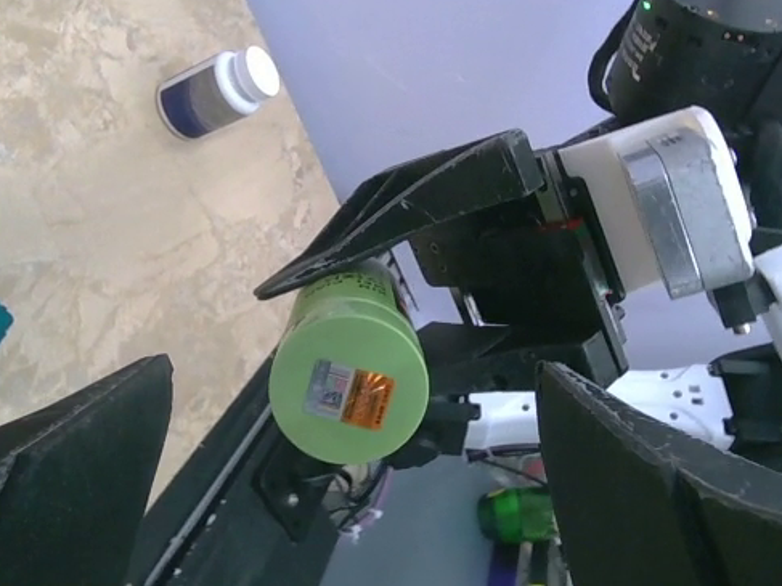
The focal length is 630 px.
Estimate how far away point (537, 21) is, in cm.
62.8
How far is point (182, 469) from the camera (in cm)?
41.7
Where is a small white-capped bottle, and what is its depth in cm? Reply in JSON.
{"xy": [217, 93], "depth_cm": 46.3}
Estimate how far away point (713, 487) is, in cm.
7.5
